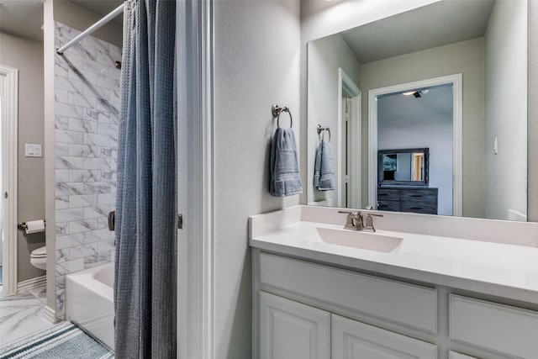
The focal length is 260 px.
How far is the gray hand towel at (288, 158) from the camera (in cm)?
133.3
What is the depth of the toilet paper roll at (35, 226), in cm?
242.4
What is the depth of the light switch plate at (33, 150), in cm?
245.3
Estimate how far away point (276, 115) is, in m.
1.41
